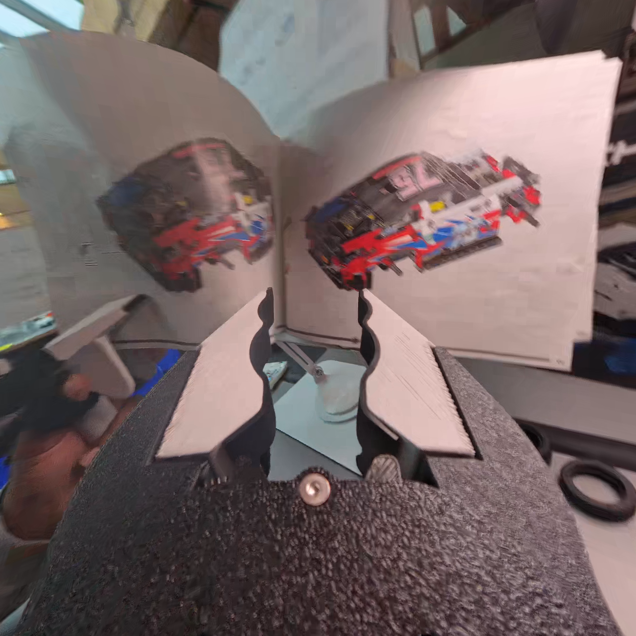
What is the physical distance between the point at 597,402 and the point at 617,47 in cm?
31.2

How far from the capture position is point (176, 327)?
19.8 cm

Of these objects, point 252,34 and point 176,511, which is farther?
point 252,34

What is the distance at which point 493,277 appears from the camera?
0.595 feet

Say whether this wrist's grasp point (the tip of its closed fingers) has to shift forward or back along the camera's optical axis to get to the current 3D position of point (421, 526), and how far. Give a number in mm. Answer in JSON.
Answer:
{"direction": "back", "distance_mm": 106}

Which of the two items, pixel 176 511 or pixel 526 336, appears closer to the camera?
pixel 176 511

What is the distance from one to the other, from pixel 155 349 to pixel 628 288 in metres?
0.41

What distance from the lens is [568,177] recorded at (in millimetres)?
168

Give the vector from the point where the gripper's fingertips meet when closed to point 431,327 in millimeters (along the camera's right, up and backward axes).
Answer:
(83, -22, -43)

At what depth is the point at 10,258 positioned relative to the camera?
1816mm

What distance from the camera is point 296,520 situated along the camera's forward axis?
4.7 centimetres

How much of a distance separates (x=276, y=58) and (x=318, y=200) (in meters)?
0.20

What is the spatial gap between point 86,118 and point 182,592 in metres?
0.24

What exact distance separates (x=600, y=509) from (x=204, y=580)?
11.63 inches

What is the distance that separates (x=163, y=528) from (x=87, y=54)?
0.26m

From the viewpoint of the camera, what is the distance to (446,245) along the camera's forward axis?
0.19m

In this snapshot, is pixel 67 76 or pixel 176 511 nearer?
pixel 176 511

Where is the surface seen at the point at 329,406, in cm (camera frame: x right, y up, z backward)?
(1.7, -13.1, -39.7)

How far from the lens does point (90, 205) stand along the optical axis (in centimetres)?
18.2

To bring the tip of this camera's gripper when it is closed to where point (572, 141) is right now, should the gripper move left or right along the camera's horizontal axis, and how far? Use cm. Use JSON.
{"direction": "right", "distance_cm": 15.8}

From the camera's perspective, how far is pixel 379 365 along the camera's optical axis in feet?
0.28

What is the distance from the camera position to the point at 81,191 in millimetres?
180

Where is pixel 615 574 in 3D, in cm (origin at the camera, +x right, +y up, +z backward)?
(19.8, -17.1, -17.8)

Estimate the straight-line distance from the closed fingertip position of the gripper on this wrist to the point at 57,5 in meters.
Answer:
5.79

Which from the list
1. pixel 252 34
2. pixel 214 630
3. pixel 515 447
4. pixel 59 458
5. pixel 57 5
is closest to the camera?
pixel 214 630

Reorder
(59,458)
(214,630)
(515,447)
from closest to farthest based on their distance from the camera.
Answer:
(214,630) → (515,447) → (59,458)

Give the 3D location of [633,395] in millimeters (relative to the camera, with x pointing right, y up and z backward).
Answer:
(326, -80, -276)
